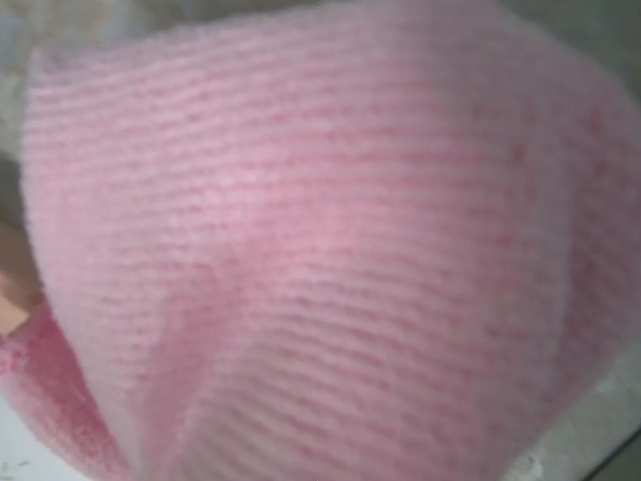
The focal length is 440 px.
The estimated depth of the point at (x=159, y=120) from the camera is 6 cm.
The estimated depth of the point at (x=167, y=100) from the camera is 6 cm.
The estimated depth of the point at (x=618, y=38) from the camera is 11 cm.
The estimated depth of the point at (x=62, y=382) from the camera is 8 cm.
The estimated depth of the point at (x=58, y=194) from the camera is 6 cm.
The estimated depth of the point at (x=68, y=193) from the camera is 6 cm.
